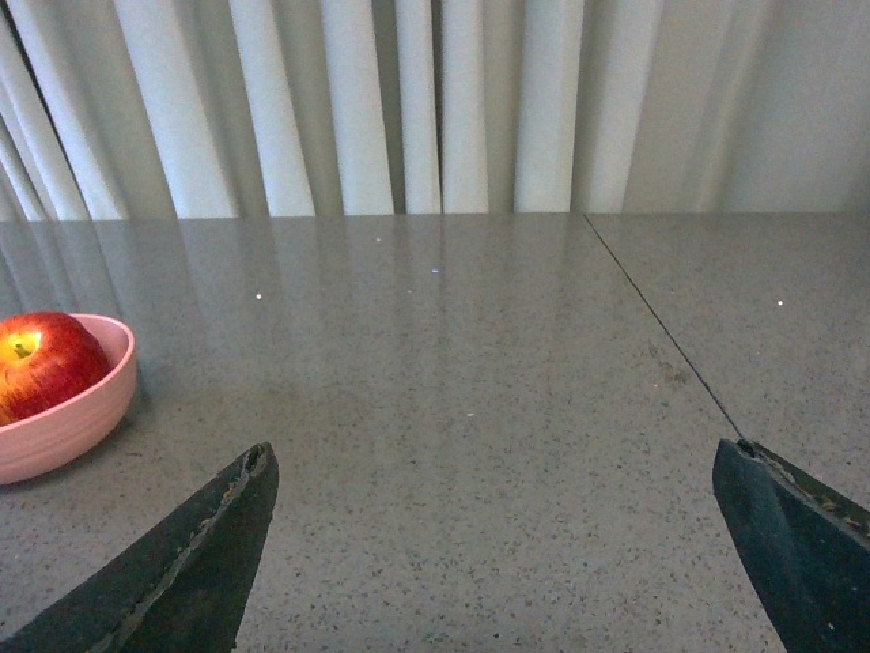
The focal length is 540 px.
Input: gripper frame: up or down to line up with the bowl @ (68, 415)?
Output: down
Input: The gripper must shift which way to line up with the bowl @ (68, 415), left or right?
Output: left
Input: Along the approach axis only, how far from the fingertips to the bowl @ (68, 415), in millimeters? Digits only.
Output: 149
